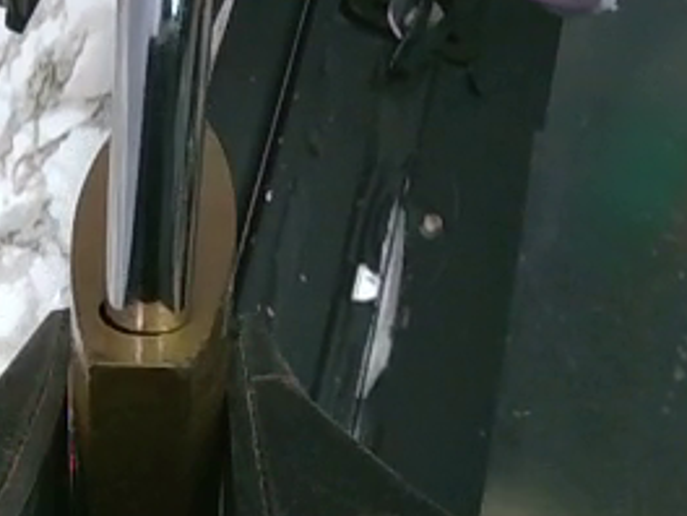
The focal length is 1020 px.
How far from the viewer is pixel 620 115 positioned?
0.528 m

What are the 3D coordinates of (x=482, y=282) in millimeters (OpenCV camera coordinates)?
(60, 10, 462)

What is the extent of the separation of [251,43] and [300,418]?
1.176 feet

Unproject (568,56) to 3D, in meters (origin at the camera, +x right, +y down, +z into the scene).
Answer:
(0.111, -0.101, 0.523)

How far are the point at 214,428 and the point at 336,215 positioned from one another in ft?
1.112

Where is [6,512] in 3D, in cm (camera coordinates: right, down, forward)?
(-2.6, 1.9, 7.6)

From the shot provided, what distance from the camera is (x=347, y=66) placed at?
0.460m

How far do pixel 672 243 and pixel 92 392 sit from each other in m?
0.469

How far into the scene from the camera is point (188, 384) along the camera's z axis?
92 mm

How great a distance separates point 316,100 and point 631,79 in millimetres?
182

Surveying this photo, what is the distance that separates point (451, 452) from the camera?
1.424 ft

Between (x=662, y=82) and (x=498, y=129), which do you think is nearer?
(x=498, y=129)

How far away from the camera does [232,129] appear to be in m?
0.427

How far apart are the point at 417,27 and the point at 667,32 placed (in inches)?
6.33

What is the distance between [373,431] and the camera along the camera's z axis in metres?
0.419

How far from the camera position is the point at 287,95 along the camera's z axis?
44.3 centimetres

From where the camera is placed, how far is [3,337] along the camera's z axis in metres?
0.359

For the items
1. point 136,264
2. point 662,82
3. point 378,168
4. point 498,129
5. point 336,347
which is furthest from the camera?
point 662,82

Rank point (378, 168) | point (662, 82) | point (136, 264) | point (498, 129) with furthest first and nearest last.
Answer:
point (662, 82), point (498, 129), point (378, 168), point (136, 264)

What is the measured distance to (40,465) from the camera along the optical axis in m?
0.088

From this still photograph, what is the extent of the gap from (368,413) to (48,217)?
5.90 inches

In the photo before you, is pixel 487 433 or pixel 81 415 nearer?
pixel 81 415

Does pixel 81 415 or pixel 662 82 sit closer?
pixel 81 415
